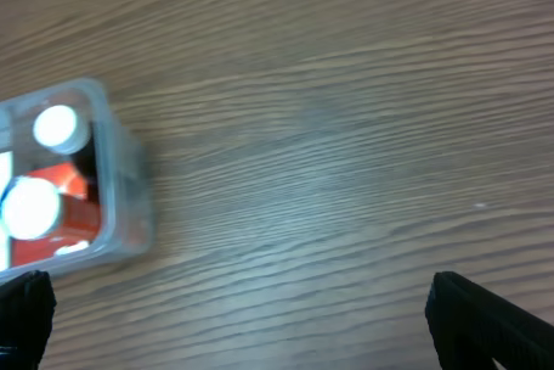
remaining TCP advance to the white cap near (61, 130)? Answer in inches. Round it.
Roughly 7in.
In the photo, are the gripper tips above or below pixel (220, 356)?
Above.
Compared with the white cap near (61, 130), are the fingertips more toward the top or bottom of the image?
Bottom.
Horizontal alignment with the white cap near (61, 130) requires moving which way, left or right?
Left.
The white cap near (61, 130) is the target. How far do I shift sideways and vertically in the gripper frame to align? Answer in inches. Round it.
Left: 5in, down: 1in.
